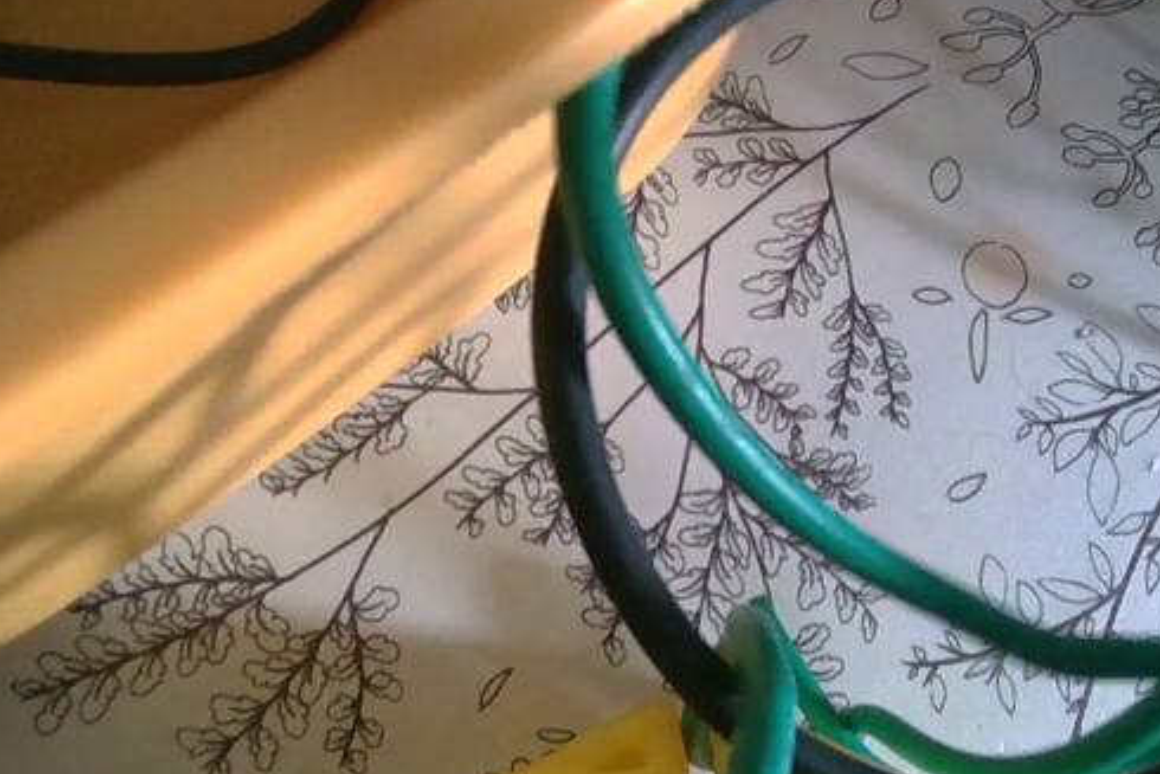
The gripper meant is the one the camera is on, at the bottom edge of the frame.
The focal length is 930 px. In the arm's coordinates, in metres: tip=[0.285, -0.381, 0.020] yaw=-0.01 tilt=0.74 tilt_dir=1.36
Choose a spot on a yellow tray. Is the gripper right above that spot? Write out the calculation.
Yellow tray: pixel (221, 261)
Where the gripper would land: (701, 757)
Gap right in the picture ~ -0.030 m
Gap up in the picture ~ 0.025 m
Picture right, in the arm's axes = (cos(yaw), sin(yaw)) = (cos(-0.01), sin(-0.01)) = (1.000, -0.010)
Picture up, in the arm's axes = (-sin(yaw), cos(yaw)) = (0.010, 1.000)
Move = gap right * picture right + gap up * picture up = -0.030 * (1.000, -0.010) + 0.025 * (0.010, 1.000) = (-0.030, 0.025) m
Target = tip + move = (0.285, -0.381) + (-0.030, 0.025) = (0.255, -0.356) m
Distance to move = sqrt((-0.030)**2 + 0.025**2) = 0.039 m
Lined up (within 0.02 m)? 0.039 >= 0.02, so no
